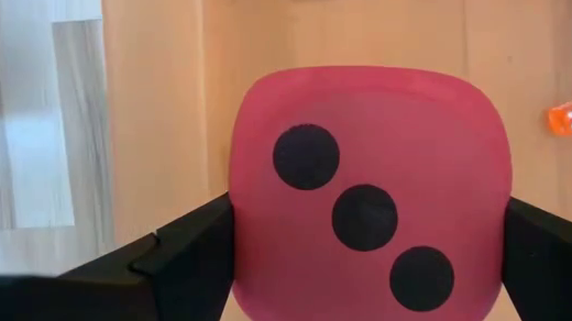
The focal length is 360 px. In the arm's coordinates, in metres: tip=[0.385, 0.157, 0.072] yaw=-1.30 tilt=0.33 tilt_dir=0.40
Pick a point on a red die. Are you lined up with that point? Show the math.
Red die: pixel (370, 197)
Spot straight below the gripper: (366, 204)
Error right in the picture ~ -0.001 m
Error up in the picture ~ 0.005 m
Picture right, in the arm's axes = (cos(yaw), sin(yaw)) = (cos(-1.30), sin(-1.30)) = (0.267, -0.964)
Picture up, in the arm's axes = (-sin(yaw), cos(yaw)) = (0.964, 0.267)
Move = error right * picture right + error up * picture up = -0.001 * (0.267, -0.964) + 0.005 * (0.964, 0.267) = (0.005, 0.002) m
Target = tip + move = (0.385, 0.157) + (0.005, 0.002) = (0.390, 0.159) m
Length of the move = sqrt(0.005**2 + 0.002**2) = 0.005 m
Lined up (within 0.02 m)? 0.005 < 0.02, so yes
